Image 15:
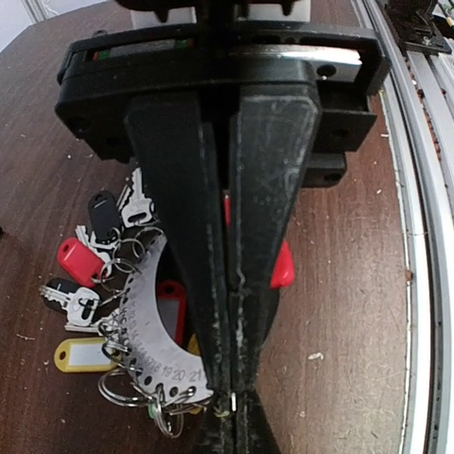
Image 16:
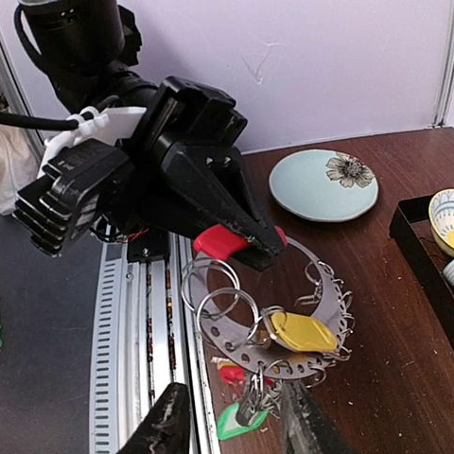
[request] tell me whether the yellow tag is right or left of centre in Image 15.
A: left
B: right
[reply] A
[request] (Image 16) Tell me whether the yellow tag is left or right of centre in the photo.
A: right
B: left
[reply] A
